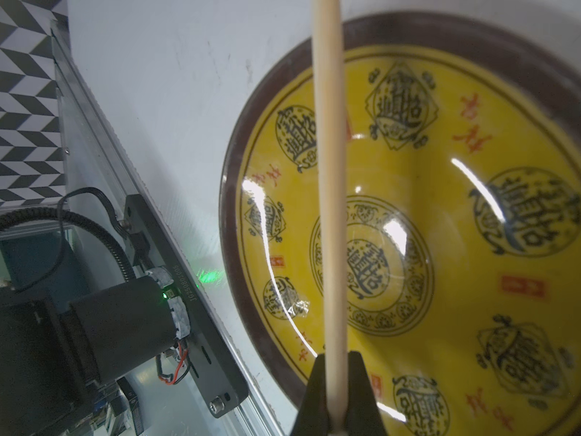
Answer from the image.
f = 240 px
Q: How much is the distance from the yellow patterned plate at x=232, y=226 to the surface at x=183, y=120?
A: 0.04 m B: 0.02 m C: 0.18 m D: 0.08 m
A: D
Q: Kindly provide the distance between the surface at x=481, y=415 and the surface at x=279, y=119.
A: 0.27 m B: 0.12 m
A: B
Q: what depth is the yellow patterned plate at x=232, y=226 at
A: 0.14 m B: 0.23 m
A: A
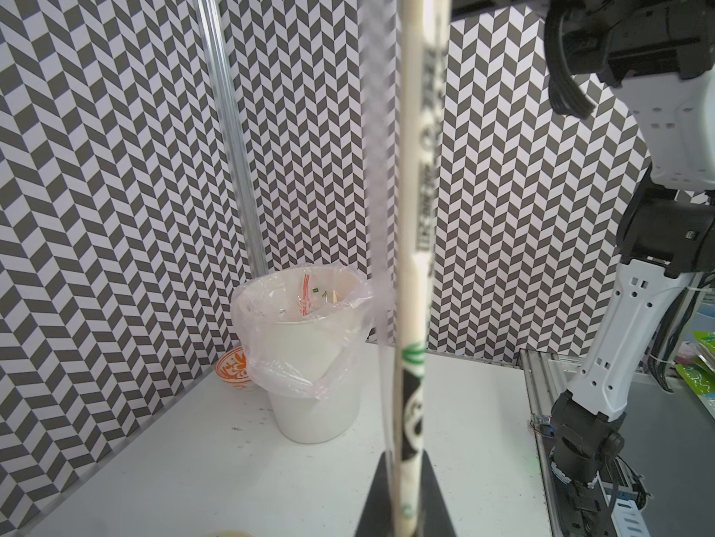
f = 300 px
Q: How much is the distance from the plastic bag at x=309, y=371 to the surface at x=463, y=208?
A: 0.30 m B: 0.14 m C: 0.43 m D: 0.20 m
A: C
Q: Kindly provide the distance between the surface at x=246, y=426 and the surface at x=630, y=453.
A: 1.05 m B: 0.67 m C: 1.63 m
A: B
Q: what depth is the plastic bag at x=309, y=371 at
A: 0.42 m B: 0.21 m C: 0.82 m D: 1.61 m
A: A
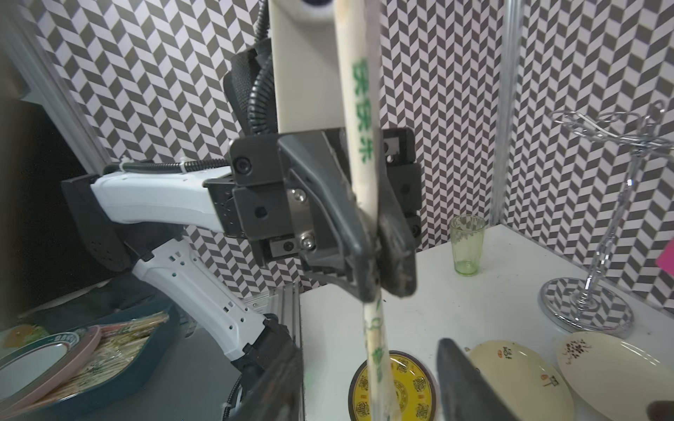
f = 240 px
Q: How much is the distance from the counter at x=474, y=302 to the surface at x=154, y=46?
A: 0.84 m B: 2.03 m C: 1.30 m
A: A
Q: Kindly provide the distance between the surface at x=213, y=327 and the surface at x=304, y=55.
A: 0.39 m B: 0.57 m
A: A
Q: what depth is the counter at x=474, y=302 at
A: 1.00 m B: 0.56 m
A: B
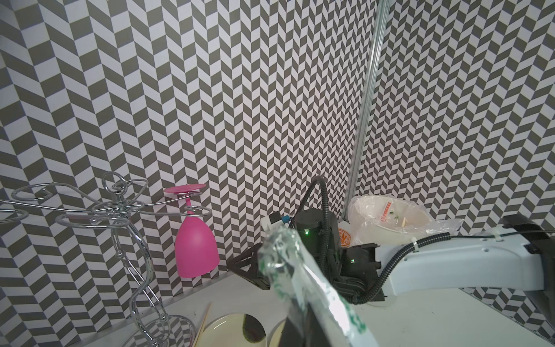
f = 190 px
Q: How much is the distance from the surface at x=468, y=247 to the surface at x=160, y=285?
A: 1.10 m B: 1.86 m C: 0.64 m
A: C
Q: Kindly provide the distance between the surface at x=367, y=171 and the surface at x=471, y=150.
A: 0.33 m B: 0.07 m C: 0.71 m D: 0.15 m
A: A
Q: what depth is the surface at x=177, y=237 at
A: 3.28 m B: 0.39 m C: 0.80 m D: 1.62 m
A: B
